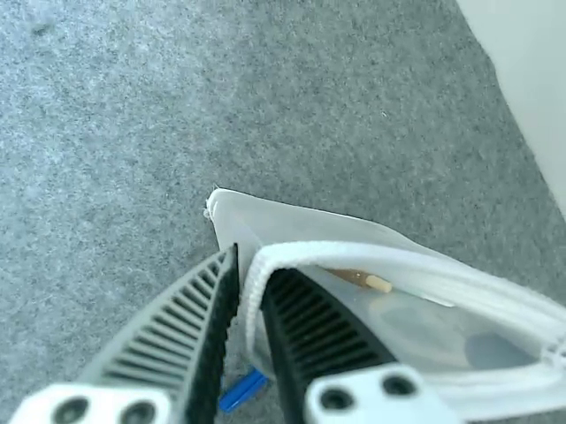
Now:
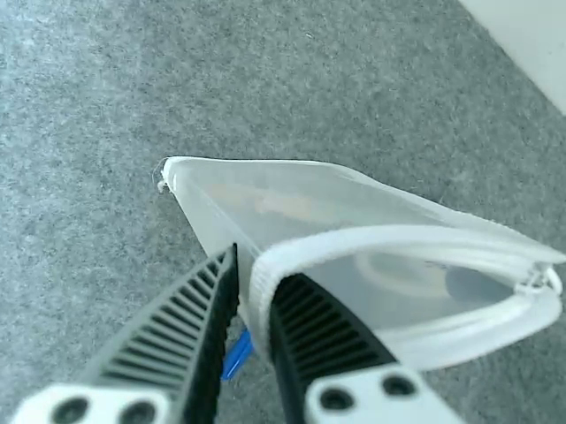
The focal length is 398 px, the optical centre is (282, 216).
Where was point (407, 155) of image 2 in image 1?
[439, 245]
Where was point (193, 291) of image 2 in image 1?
on the gripper
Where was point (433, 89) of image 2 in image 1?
[476, 193]
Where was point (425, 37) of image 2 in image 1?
[481, 145]
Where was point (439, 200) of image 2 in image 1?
hidden
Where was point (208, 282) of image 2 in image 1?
on the gripper
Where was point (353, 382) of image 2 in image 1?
on the gripper
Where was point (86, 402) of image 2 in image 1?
on the gripper
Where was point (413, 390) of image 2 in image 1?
on the gripper
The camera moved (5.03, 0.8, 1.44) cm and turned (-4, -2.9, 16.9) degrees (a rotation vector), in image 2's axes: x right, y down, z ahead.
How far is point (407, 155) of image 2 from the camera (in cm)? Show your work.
In image 1: (439, 245)
Lens distortion: small
Without the rotation = (439, 245) rotated by (4, 2.9, -16.9) degrees = (460, 167)
Shift in x = 460 - 407 = 53 px
Pixels from centre = 460 - 282 = 178 px
Depth = (focal length × move right - pixels from centre × move ahead) / shift = (398 × 5.03 - 178 × 1.44) / 53 = (2001.94 - 256.32) / 53 = 1745.62 / 53 = 32.9 cm
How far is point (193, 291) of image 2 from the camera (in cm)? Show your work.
In image 1: it moves with the camera, so can't triangulate
Depth ≈ 10.8 cm
